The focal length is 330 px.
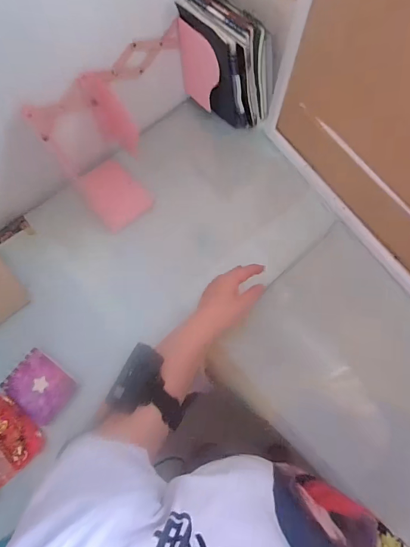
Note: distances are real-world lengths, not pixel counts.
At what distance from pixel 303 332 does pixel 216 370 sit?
173mm

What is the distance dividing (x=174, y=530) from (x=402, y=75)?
0.591 meters

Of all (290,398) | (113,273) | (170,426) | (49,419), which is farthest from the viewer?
(113,273)

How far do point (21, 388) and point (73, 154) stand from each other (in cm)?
41.6

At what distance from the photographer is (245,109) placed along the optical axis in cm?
65.2

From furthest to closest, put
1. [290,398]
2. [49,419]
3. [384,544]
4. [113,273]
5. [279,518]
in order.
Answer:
1. [113,273]
2. [290,398]
3. [49,419]
4. [384,544]
5. [279,518]

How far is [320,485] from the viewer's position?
406mm

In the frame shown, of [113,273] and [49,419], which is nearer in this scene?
[49,419]

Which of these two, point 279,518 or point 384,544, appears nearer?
point 279,518

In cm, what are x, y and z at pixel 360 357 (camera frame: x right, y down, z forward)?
(27.0, 14.6, 57.3)

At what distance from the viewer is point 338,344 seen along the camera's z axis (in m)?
0.587

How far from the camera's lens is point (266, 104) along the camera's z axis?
26.99 inches

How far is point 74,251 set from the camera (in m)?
0.633

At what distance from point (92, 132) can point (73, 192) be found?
11.9cm

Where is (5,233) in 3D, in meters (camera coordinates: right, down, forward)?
(-0.374, -0.075, 0.627)

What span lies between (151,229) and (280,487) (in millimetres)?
508

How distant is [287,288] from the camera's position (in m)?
0.608

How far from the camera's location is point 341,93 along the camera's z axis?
1.708ft

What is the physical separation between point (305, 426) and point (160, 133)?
652 mm

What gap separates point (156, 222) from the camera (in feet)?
2.255

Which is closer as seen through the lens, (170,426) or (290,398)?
(170,426)

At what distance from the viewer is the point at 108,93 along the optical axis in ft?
1.886

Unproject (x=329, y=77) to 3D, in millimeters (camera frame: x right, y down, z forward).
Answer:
(197, -309, 519)
